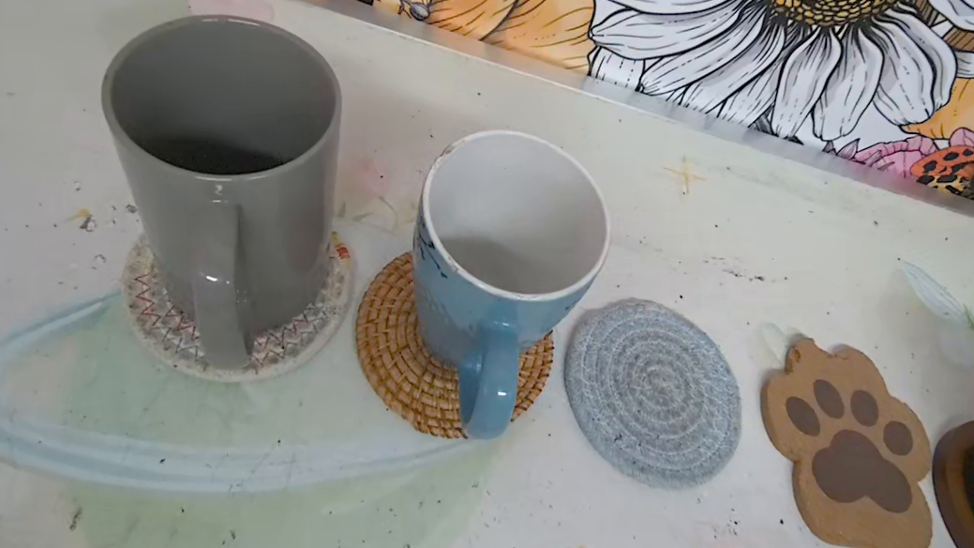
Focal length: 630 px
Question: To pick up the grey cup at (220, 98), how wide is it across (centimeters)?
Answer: 7.6

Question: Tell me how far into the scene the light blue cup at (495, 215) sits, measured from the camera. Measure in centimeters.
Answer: 31.4

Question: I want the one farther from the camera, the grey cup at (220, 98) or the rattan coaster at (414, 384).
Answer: rattan coaster

